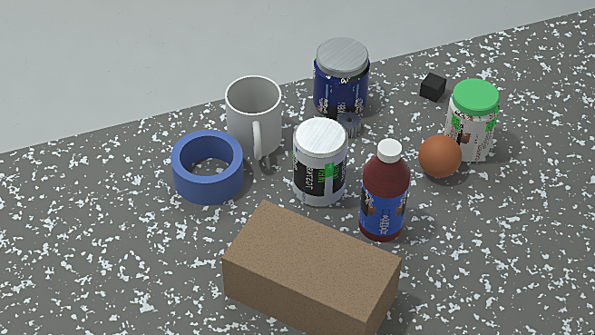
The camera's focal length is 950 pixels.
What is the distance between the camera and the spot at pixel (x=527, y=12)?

Approx. 268 cm

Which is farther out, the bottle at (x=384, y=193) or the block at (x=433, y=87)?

The block

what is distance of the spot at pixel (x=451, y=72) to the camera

Approx. 151 cm

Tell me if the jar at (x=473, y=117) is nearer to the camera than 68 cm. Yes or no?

No

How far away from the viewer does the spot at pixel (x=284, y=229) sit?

Approx. 120 cm

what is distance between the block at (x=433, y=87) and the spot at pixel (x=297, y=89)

Approx. 21 cm

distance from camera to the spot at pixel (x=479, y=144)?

Approx. 135 cm

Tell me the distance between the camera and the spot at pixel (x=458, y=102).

Approx. 131 cm

